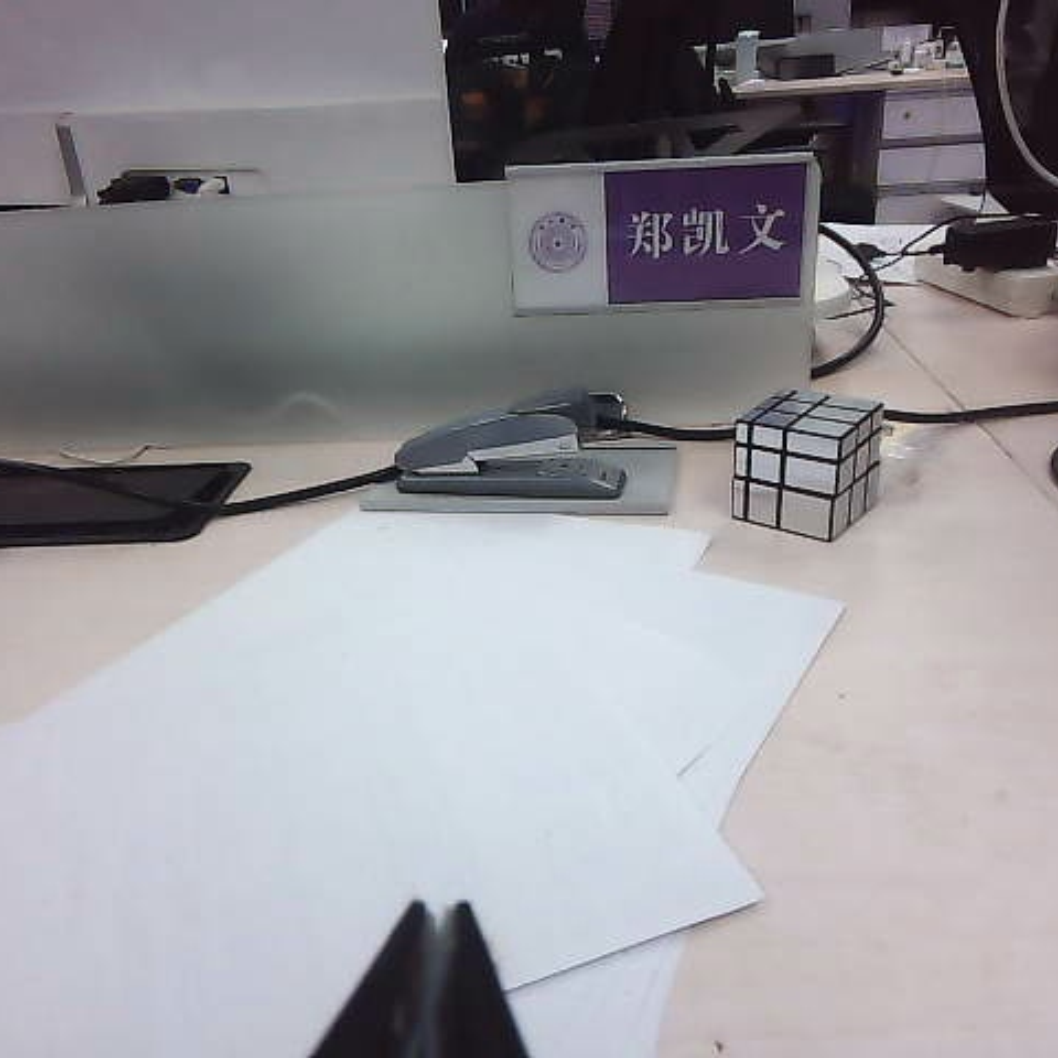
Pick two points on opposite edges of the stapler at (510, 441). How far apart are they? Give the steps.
Real span ≈ 5.2 cm
Edges: (510, 406), (510, 494)
Span in pixels = 494 - 406 = 88 px
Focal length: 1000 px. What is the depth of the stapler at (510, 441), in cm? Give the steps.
Distance from the camera = focal length * real span / span in pixels = 1000 * 5.2 / 88 = 59.1 cm
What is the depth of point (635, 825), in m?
0.339
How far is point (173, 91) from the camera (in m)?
0.758
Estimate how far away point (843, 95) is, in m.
3.499
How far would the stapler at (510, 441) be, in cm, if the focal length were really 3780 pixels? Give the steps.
Distance from the camera = focal length * real span / span in pixels = 3780 * 5.2 / 88 = 223.4 cm
